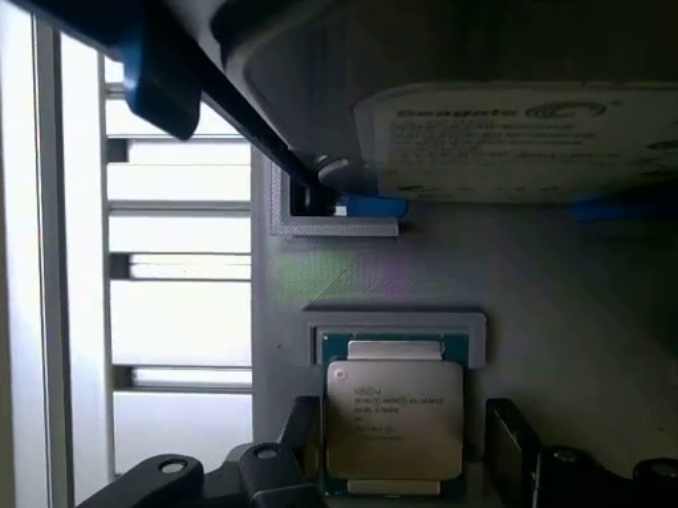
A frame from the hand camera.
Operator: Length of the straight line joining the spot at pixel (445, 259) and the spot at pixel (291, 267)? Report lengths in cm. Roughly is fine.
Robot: roughly 5 cm
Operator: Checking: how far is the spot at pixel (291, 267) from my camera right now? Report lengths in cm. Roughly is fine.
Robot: That's 17 cm.
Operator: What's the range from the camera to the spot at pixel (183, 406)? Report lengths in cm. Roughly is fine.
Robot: 18 cm, roughly.
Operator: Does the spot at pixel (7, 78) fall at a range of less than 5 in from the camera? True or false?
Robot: False.
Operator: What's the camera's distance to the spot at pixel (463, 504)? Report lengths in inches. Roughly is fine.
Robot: Close to 7 in.
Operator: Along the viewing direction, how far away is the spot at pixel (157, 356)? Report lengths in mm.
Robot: 182 mm, roughly.
